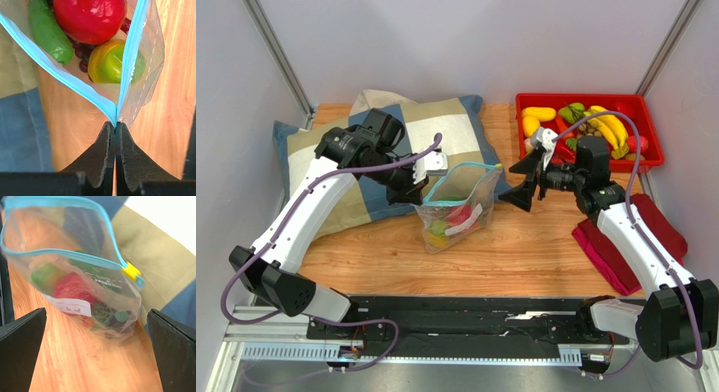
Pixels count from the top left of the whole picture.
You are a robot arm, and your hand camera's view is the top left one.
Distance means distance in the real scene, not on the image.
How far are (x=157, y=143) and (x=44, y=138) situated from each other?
181 millimetres

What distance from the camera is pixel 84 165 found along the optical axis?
8.5 cm

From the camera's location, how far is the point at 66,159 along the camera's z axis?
411mm

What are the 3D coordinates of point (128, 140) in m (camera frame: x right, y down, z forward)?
(0.014, 0.020, 0.112)

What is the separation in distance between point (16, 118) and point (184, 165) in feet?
0.924

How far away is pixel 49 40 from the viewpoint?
10.67 inches

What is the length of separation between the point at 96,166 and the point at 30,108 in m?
0.280

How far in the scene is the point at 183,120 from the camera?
39.4 centimetres

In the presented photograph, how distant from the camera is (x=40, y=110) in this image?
0.360m

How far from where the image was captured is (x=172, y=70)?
38.1 centimetres

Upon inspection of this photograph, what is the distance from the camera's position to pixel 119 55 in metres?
0.259

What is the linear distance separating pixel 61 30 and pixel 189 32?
20.8 cm

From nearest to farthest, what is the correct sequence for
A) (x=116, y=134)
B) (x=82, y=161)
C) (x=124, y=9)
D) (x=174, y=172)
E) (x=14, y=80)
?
(x=82, y=161), (x=116, y=134), (x=124, y=9), (x=14, y=80), (x=174, y=172)

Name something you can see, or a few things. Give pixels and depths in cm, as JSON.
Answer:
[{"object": "red fruit", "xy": [89, 4], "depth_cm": 23.6}, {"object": "green pod", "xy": [47, 28], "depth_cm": 27.5}]

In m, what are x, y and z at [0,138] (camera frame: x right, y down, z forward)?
(-0.114, 0.048, 0.299)

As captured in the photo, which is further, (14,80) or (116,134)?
(14,80)

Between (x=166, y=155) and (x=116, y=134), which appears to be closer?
(x=116, y=134)

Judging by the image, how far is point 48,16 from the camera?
281 mm
